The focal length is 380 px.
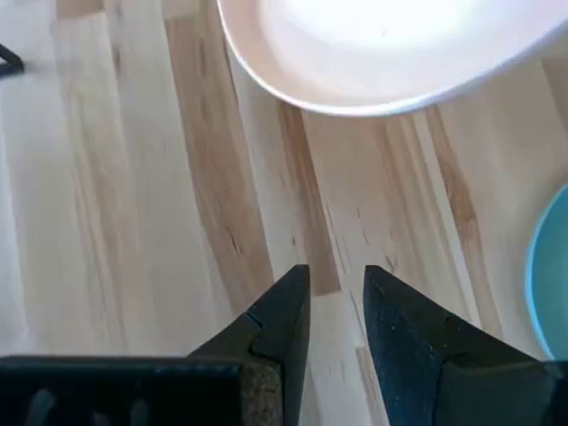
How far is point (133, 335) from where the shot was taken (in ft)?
0.895

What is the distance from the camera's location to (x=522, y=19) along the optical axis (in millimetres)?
121

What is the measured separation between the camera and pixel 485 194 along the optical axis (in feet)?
0.863

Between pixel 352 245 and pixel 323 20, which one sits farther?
pixel 352 245

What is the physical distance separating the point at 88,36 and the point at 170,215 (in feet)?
0.521

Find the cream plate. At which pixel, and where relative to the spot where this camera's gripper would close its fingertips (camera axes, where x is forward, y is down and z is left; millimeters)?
(386, 53), offset (40, -83, -24)

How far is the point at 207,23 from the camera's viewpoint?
0.299 m

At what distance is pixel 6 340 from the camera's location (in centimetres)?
28.0

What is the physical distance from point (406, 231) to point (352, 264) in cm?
4.5

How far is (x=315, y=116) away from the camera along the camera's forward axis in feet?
0.924

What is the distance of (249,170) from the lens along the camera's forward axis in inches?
11.05

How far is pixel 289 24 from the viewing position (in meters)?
0.178

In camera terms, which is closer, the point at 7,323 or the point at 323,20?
the point at 323,20

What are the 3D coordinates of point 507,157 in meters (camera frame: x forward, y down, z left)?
(0.265, -0.040, -0.160)

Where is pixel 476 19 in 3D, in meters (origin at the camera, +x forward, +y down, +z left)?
(0.131, -0.068, -0.068)

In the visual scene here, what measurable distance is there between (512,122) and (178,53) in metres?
0.255

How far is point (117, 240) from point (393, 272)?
0.198 metres

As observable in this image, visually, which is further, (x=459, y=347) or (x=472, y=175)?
(x=472, y=175)
